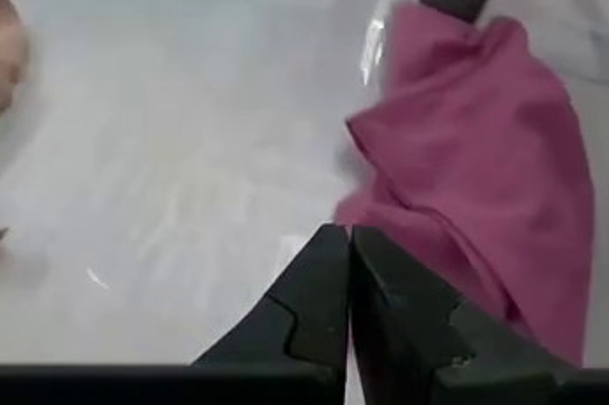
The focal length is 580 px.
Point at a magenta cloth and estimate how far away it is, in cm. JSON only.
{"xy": [491, 167], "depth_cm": 29.0}
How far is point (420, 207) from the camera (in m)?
0.29
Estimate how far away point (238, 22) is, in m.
0.38
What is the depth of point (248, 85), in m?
0.36
